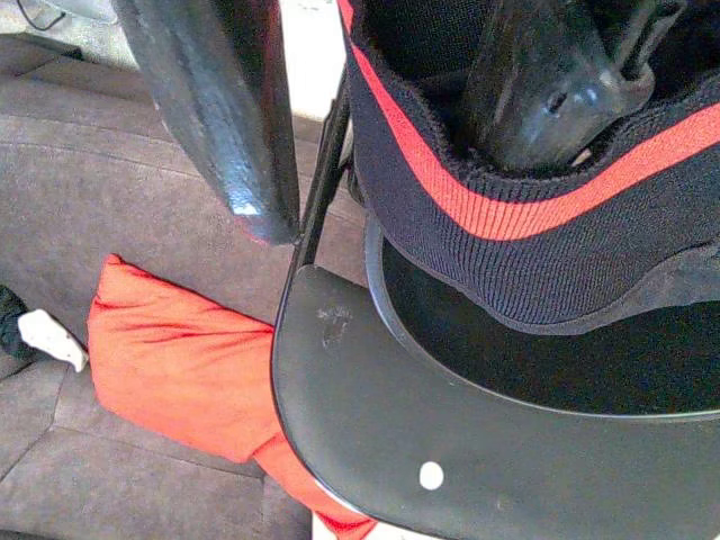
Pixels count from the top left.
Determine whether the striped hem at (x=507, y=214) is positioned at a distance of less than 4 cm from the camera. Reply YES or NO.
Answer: NO
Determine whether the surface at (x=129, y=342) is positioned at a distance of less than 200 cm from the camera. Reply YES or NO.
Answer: YES
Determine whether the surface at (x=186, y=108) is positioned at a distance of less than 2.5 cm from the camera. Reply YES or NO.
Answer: NO
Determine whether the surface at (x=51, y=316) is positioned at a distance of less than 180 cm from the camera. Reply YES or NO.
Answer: YES
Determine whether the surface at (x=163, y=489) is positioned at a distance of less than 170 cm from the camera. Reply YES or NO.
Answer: YES
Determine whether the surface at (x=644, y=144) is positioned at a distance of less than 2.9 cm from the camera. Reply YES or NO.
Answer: NO
